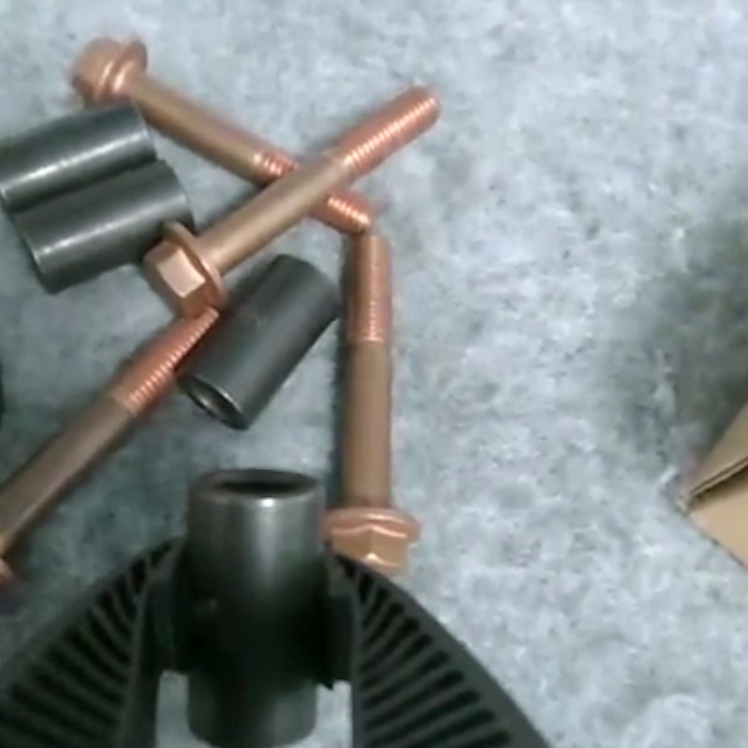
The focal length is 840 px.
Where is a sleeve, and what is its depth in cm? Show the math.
Position in the image: (253, 661)
Endpoints: (170, 607), (350, 612)
Size in the image = √((350 − 170)² + (612 − 607)²) = 180 px
True size ≈ 2.5 cm
Depth = focal length × true size ÷ size in the image = 840 × 2.5 ÷ 180 = 11.7 cm
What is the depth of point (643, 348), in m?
0.187
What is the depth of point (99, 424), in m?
0.159
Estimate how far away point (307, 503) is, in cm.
11.8
